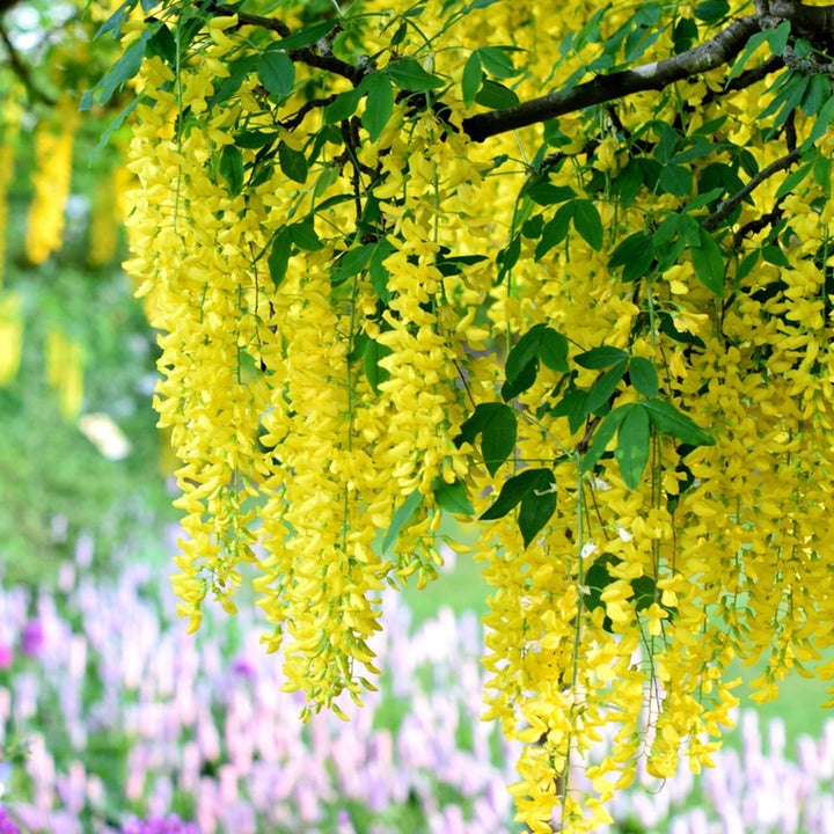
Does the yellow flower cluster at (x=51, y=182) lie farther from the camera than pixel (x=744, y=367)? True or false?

True

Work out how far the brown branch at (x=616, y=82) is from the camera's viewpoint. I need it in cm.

109.0 cm

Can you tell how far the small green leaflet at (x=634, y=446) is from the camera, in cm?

94.7 cm

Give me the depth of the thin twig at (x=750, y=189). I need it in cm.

107.4 cm

